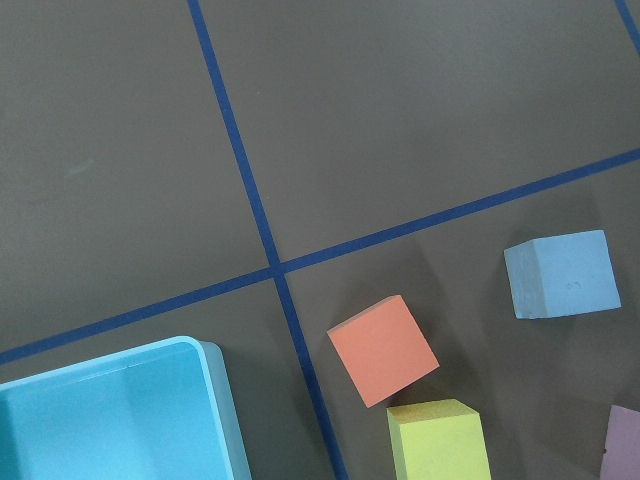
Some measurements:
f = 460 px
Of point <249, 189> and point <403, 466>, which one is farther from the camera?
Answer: Looks like point <249, 189>.
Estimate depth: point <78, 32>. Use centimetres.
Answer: 43.5 centimetres or so.
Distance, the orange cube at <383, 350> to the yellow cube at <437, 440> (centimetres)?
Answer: 7.3 centimetres
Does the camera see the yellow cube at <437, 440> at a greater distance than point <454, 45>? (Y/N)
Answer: N
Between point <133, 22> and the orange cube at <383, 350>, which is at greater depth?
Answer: point <133, 22>
